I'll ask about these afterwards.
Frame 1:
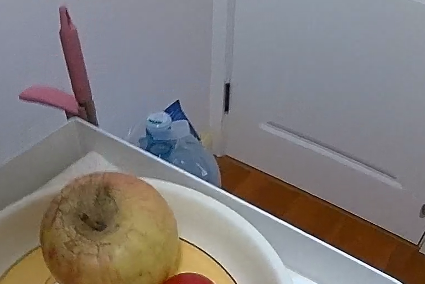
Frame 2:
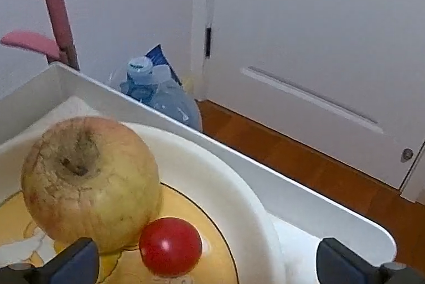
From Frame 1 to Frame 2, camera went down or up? Down.
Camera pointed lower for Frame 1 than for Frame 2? No.
